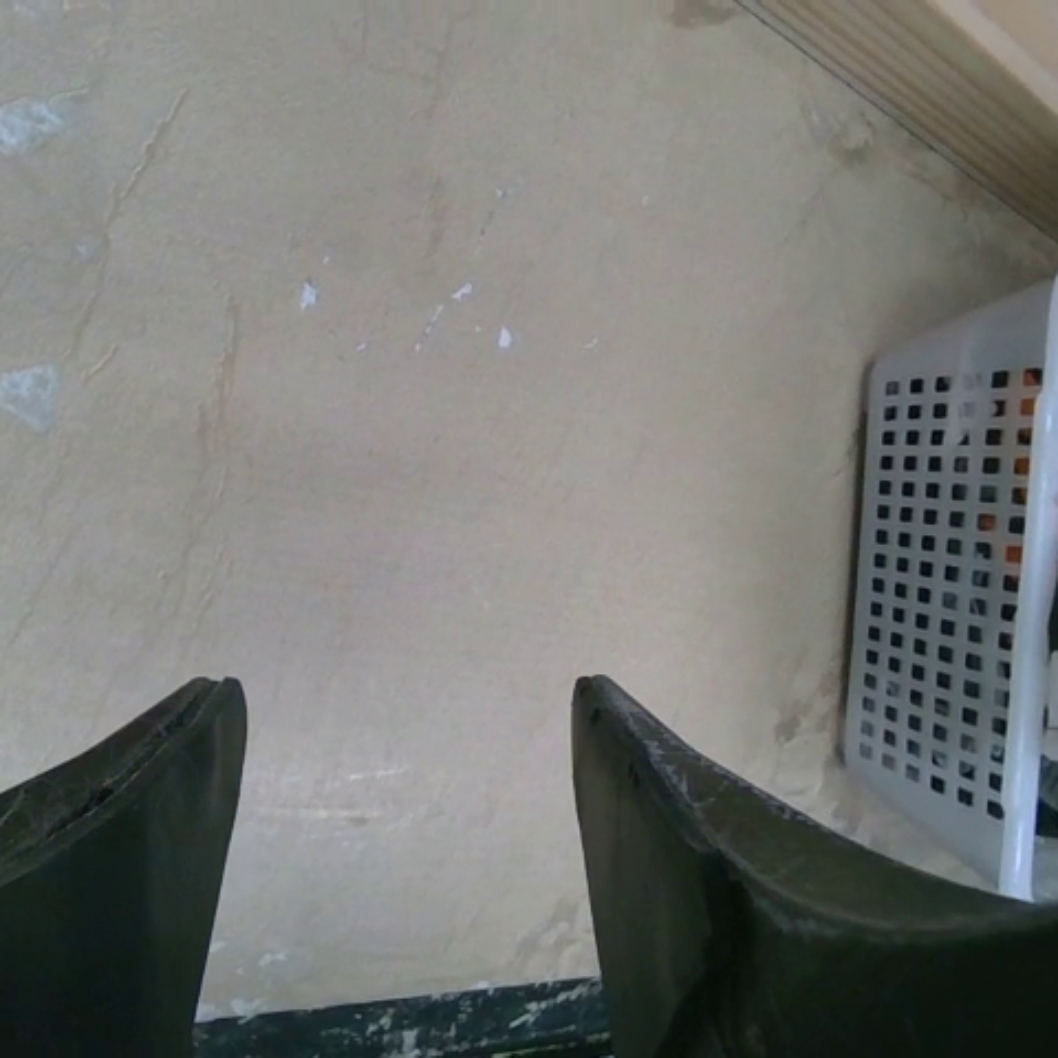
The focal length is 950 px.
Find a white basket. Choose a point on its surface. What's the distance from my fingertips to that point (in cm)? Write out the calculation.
Where the fingertips would meet: pixel (405, 698), depth ≈ 14.8 cm
White basket: pixel (968, 391), depth ≈ 34.5 cm
Forward = object depth − fingertip depth = 34.5 − 14.8 = 19.7 cm
Right of the fingertips ≈ 19.6 cm
Down from the fingertips ≈ -7.9 cm
Total distance = √(forward² + right² + down²) = √(19.7² + 19.6² + (-7.9)²) = 28.9 cm
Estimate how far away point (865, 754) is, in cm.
41.0
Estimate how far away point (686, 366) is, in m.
0.364
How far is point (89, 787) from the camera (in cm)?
9.5
